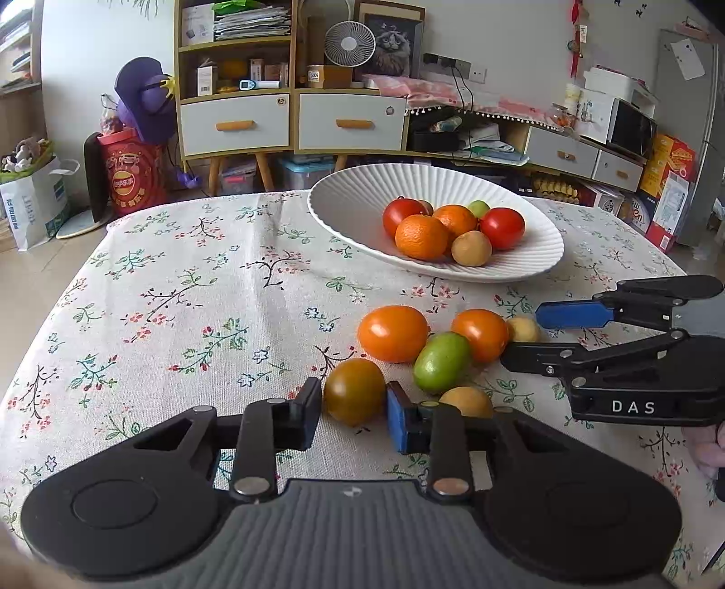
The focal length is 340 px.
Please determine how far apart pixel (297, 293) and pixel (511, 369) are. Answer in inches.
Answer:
5.6 in
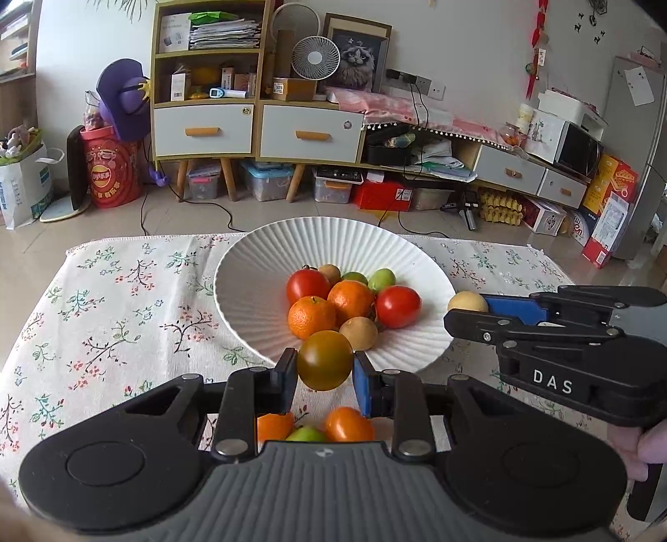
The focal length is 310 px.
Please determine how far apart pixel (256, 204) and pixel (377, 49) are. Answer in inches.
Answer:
33.2 in
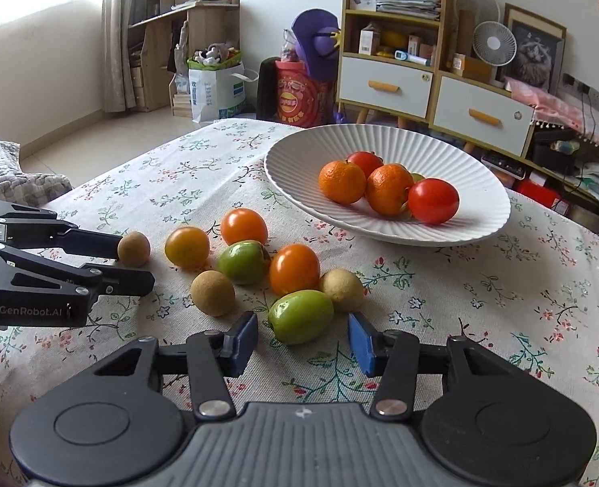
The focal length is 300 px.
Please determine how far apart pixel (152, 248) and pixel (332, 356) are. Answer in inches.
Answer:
6.1 in
